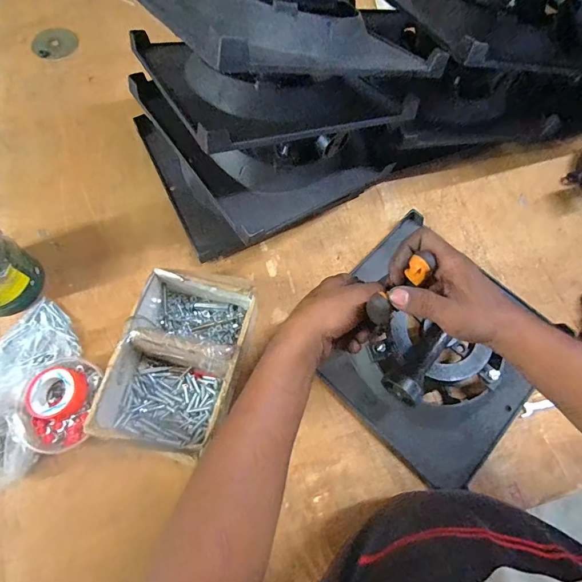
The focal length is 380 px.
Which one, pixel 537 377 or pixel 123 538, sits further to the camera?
pixel 123 538

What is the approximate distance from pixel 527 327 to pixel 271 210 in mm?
338

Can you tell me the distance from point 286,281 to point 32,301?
377 mm

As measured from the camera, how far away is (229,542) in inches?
10.31

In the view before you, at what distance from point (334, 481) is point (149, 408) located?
0.862 ft

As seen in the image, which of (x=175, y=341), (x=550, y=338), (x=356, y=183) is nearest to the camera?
(x=550, y=338)

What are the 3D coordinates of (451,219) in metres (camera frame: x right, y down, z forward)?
(0.270, -0.120, 0.633)

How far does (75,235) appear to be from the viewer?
607 mm

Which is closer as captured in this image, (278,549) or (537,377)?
(537,377)

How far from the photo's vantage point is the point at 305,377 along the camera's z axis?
340 millimetres

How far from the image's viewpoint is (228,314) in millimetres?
547

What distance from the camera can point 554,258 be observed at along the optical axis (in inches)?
24.12

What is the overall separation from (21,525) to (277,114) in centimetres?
59.3

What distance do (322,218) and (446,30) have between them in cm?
31.9

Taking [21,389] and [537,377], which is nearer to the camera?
[537,377]

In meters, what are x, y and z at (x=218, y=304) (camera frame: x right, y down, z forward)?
(-0.107, 0.020, 0.553)

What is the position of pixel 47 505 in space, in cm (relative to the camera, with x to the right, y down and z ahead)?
(-30.4, 26.7, 46.8)

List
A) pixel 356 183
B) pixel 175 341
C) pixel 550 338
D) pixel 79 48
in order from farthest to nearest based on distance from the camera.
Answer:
pixel 79 48 > pixel 356 183 > pixel 175 341 > pixel 550 338

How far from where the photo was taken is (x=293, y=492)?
1.581ft

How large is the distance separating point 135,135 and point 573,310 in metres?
0.79

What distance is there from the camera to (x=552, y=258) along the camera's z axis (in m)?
0.61

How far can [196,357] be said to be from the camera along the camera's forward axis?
0.46m

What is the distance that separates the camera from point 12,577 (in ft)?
1.45
